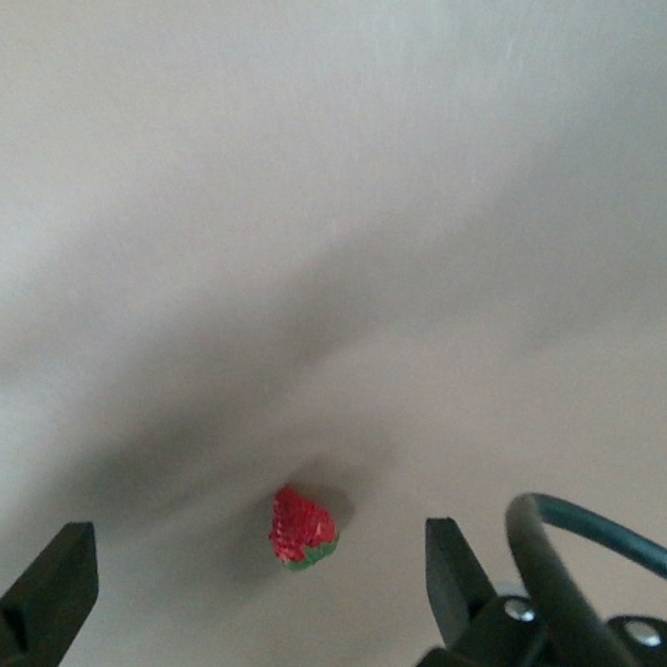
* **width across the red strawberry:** 3.1 centimetres
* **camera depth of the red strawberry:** 26.1 centimetres
